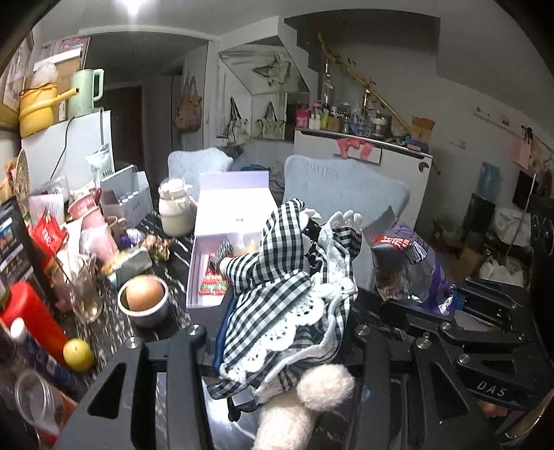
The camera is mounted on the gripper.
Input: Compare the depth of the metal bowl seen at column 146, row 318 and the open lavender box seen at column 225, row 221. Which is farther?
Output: open lavender box
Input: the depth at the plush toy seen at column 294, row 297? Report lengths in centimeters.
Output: 7.1
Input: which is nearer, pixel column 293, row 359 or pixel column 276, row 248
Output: pixel column 293, row 359
